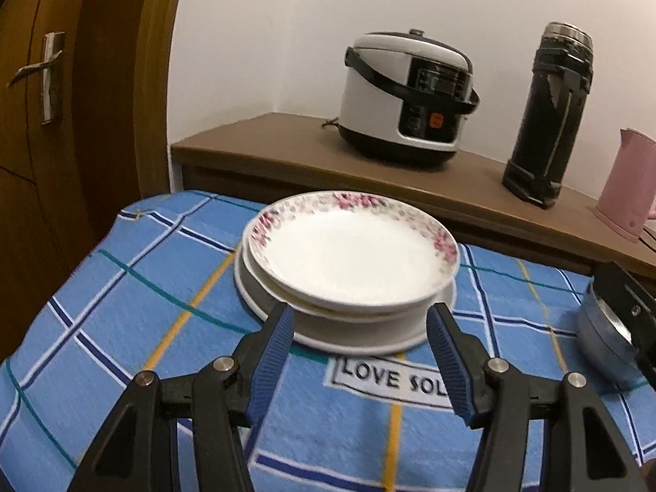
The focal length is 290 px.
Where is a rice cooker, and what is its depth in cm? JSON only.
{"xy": [408, 96], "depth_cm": 35.0}
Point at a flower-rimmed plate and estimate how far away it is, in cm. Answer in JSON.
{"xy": [346, 251], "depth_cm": 27.3}
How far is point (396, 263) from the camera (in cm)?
26.3
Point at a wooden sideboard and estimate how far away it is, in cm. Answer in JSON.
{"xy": [269, 156], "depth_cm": 36.2}
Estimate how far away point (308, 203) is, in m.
0.292
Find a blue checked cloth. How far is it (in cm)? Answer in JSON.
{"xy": [153, 297], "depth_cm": 17.9}
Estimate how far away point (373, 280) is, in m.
0.241
